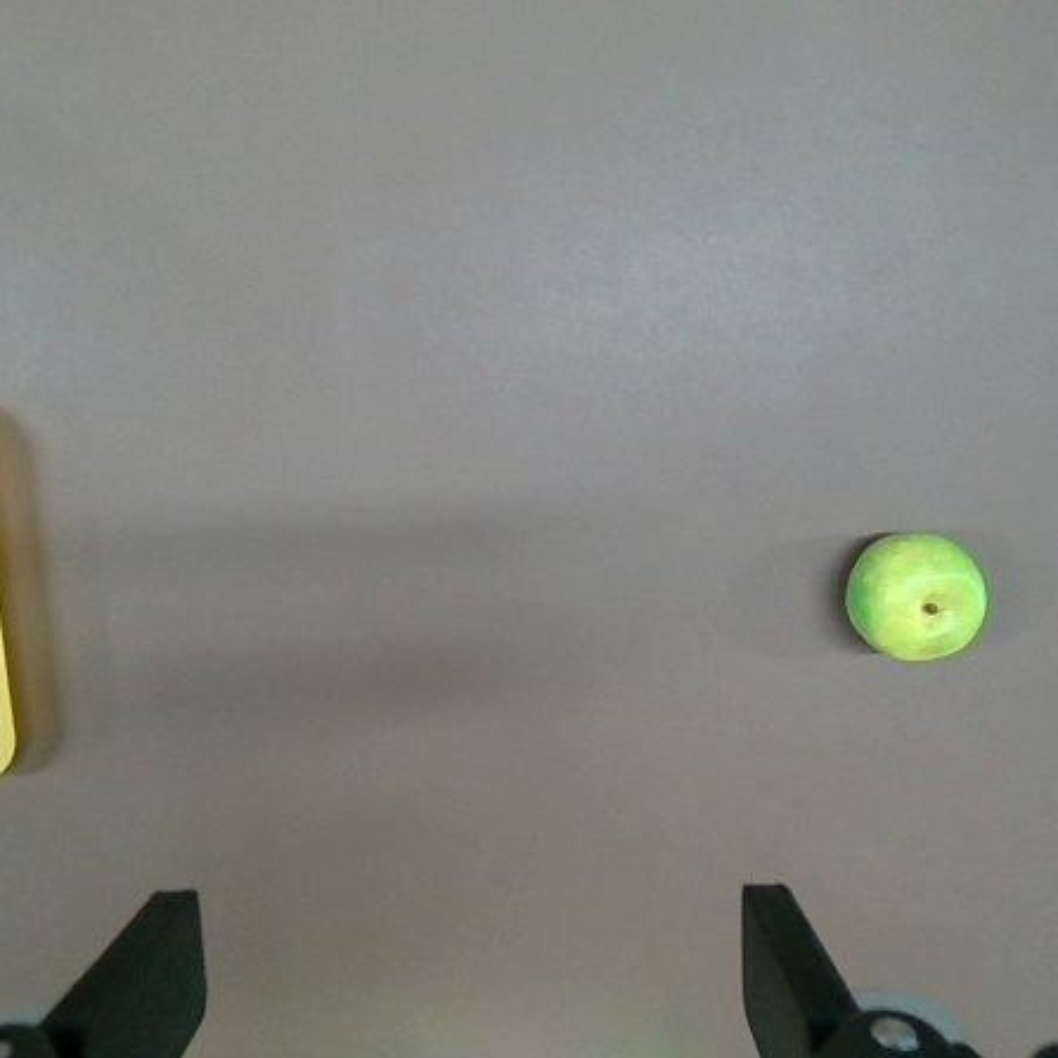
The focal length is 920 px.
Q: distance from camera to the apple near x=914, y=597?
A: 55.7 cm
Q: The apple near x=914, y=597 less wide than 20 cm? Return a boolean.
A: true
